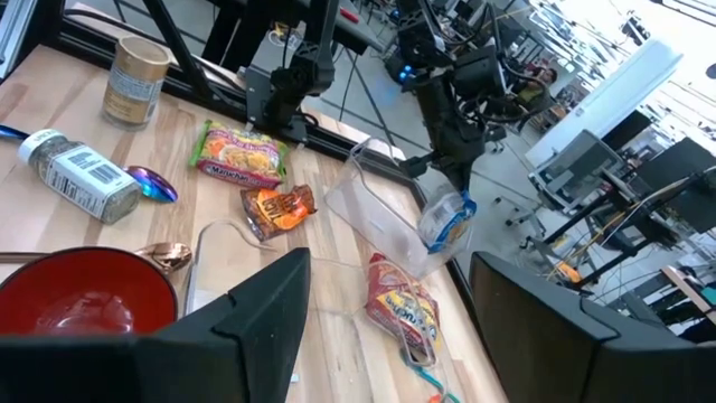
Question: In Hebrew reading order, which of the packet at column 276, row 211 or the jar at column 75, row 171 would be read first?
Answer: The packet.

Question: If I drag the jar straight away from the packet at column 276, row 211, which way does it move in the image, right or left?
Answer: Left.

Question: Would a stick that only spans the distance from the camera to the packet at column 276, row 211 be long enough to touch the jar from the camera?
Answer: Yes.

